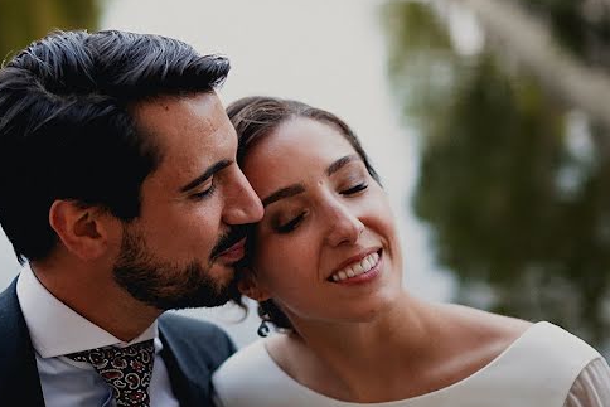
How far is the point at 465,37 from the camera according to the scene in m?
14.2

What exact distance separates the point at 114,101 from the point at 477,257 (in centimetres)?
500

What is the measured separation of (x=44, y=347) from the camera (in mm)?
2030

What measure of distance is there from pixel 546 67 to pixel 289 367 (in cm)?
1039

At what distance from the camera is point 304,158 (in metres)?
2.14

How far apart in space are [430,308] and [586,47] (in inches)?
457

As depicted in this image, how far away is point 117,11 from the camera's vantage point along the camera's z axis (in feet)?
48.2

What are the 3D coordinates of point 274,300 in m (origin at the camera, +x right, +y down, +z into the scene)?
(-0.06, 0.20, 2.37)

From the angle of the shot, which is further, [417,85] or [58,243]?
[417,85]

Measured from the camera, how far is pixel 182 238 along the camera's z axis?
201 centimetres

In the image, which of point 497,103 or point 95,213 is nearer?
point 95,213

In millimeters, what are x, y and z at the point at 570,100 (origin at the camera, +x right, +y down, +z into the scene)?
(2488, -970, 10797)

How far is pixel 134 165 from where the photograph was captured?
6.39ft

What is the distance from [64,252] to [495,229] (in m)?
5.45

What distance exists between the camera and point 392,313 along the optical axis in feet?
7.35

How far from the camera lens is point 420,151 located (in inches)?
351

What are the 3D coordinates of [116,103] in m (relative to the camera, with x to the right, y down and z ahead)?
(-0.32, -0.17, 1.92)

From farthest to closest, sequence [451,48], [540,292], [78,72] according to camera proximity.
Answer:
1. [451,48]
2. [540,292]
3. [78,72]

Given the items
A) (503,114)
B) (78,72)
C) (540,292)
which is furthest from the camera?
(503,114)

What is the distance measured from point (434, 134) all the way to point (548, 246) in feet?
8.79

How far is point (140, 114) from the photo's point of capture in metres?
1.93

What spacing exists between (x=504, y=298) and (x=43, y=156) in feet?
14.7

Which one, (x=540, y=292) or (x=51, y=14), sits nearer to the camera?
(x=540, y=292)
